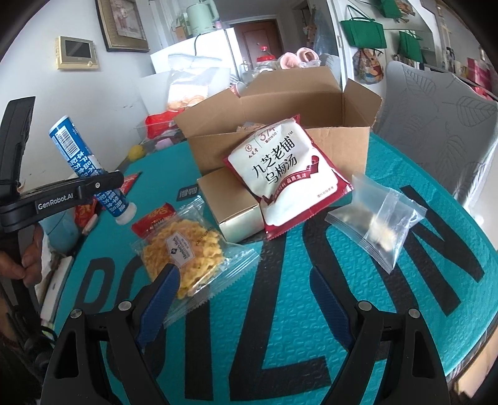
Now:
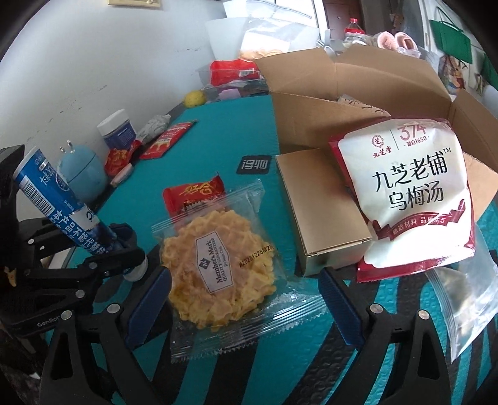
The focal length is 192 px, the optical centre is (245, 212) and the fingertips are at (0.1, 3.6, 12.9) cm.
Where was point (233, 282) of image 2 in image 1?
[194, 256]
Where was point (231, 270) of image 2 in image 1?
[191, 249]
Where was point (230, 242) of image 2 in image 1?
[187, 235]
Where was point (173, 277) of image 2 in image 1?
[154, 266]
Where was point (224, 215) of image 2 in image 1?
[180, 223]
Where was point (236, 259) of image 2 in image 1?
[193, 242]
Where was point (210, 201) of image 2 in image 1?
[168, 218]
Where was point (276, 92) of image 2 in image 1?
[189, 137]
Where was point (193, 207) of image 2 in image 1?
[158, 224]
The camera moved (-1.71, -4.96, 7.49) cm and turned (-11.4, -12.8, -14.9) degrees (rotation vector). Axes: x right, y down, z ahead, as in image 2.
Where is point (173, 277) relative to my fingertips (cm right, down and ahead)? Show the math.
Same point in image 1: (154, 266)
Lens distortion: significant, but it mostly cancels in the depth
Without the rotation = (154, 266) rotated by (11.4, 12.8, 14.9) degrees = (199, 207)
Parallax in y = 207 - 277 = -70 px
Pixels from centre = 207 - 212 = -5 px
Depth = (focal length × move down - pixels from centre × move ahead) / parallax = (192 × (-4.96) - (-5) × 7.49) / (-70) = (-952.32 - (-37.45)) / (-70) = -914.87 / (-70) = 13.1 cm
Right of the camera ≈ -5.4 cm
Down from the camera ≈ 4.8 cm
Offset = (right, down, depth) - fingertips = (-5.4, 4.8, 13.1) - (0.1, 3.6, 12.9) = (-5.5, 1.2, 0.2) cm
Would the fingertips close on that exact spot? no
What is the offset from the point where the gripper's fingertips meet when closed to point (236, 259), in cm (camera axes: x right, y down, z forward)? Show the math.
Same point in image 1: (193, 242)
Lens distortion: small
Without the rotation = (193, 242) rotated by (11.4, 12.8, 14.9) degrees = (236, 195)
Parallax in y = 195 - 259 = -64 px
Pixels from centre = 195 - 212 = -17 px
Depth = (focal length × move down - pixels from centre × move ahead) / parallax = (192 × (-4.96) - (-17) × 7.49) / (-64) = (-952.32 - (-127.33)) / (-64) = -824.99 / (-64) = 12.9 cm
Right of the camera = (x - centre x) × depth / focal length = (236 - 245) × 12.9 / 192 = -0.6 cm
Down from the camera = (y - centre y) × depth / focal length = (259 - 212) × 12.9 / 192 = 3.2 cm
Offset = (right, down, depth) - fingertips = (-0.6, 3.2, 12.9) - (0.1, 3.6, 12.9) = (-0.7, -0.4, 0.0) cm
Would the fingertips close on that exact spot? yes
